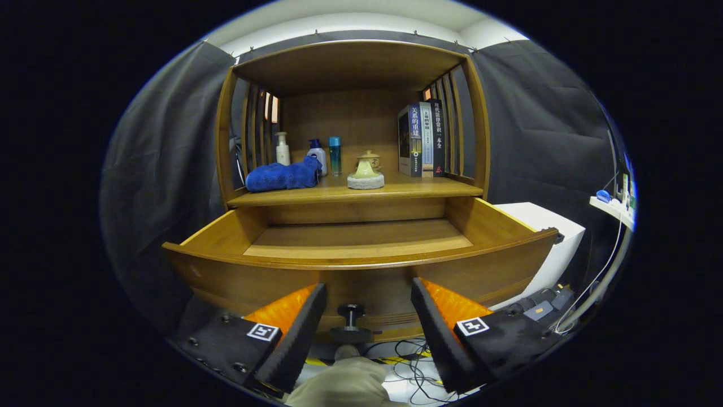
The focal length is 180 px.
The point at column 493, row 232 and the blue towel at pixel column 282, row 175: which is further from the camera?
the blue towel at pixel column 282, row 175
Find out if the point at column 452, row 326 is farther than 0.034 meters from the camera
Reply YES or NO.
YES
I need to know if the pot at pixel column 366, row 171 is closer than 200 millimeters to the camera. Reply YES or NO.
NO
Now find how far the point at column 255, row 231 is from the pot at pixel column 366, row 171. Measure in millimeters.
320 millimeters
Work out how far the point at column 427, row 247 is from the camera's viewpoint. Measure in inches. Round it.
14 inches
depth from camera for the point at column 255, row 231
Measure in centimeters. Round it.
39 centimeters
